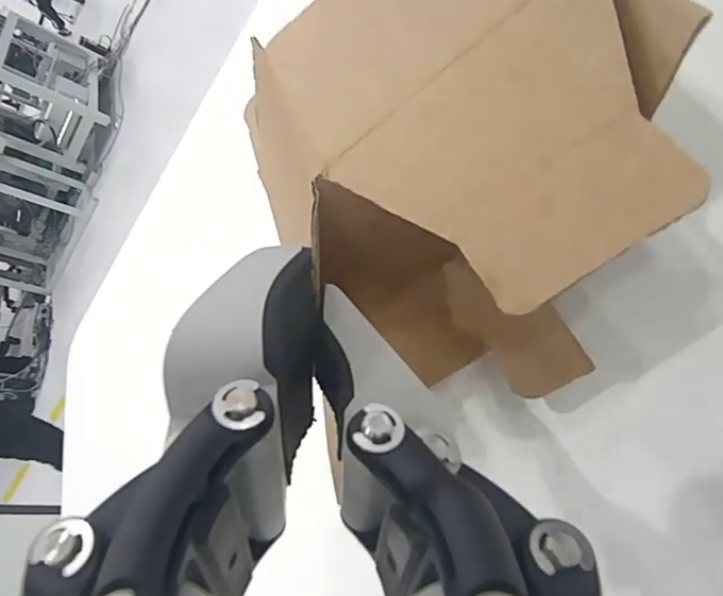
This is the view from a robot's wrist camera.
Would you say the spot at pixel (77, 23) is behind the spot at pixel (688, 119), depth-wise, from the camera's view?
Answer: yes
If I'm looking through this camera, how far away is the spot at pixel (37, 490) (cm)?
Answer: 291.0
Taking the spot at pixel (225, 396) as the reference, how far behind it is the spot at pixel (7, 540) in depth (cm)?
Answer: 53.6
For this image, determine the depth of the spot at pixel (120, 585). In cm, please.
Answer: 6.3
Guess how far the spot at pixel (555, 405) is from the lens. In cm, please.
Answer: 15.1
